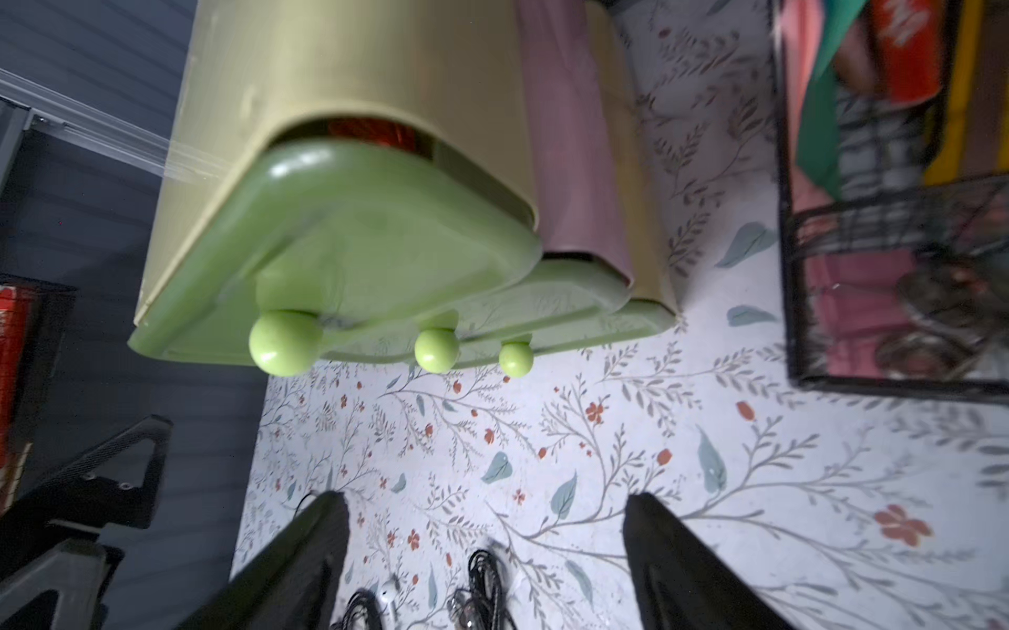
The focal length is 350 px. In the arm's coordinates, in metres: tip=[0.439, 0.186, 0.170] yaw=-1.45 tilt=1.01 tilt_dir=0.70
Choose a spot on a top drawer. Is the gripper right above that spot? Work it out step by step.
Top drawer: pixel (354, 244)
Spot straight below the gripper: (668, 470)
Error right in the picture ~ -0.003 m
Error up in the picture ~ 0.057 m
Picture right, in the arm's axes = (cos(yaw), sin(yaw)) = (cos(-1.45), sin(-1.45)) = (0.121, -0.993)
Picture up, in the arm's axes = (-sin(yaw), cos(yaw)) = (0.993, 0.121)
Move = error right * picture right + error up * picture up = -0.003 * (0.121, -0.993) + 0.057 * (0.993, 0.121) = (0.056, 0.010) m
Goal = tip + move = (0.439, 0.186) + (0.056, 0.010) = (0.495, 0.196) m
Length of the move = sqrt(0.056**2 + 0.010**2) = 0.057 m
Lined up (within 0.02 m)? 0.057 >= 0.02, so no
